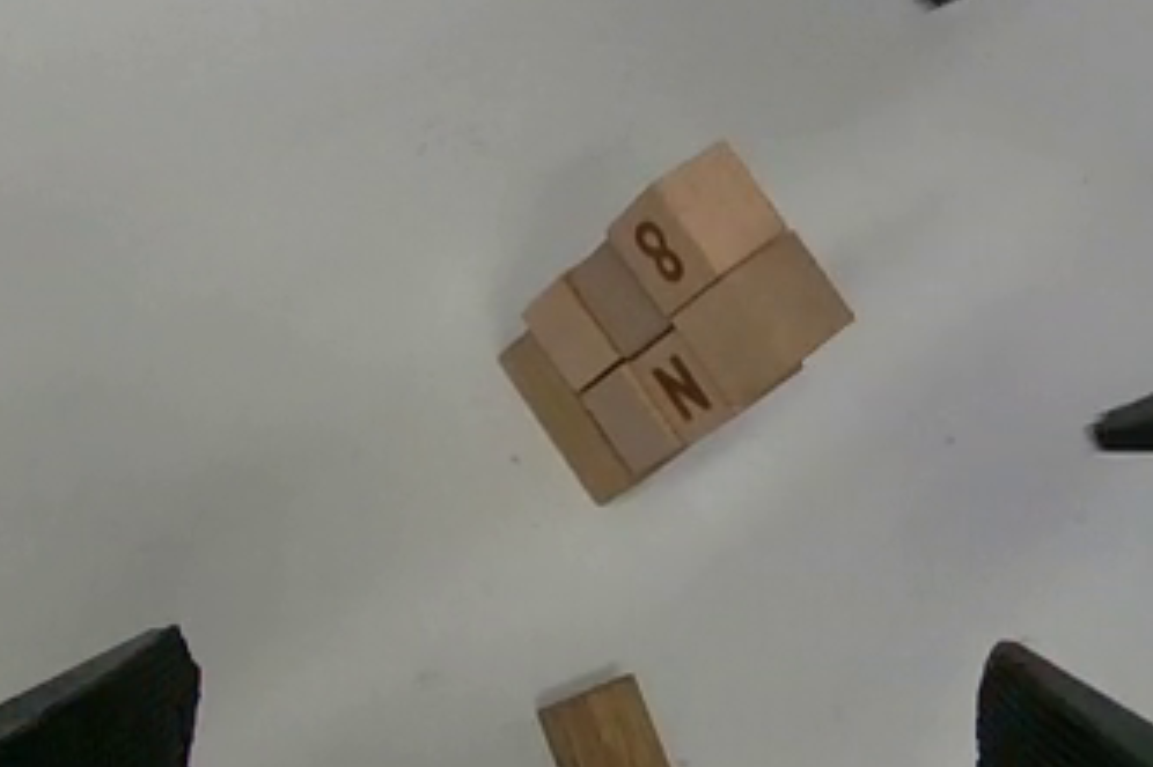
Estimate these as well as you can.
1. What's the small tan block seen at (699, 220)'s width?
1.6 inches
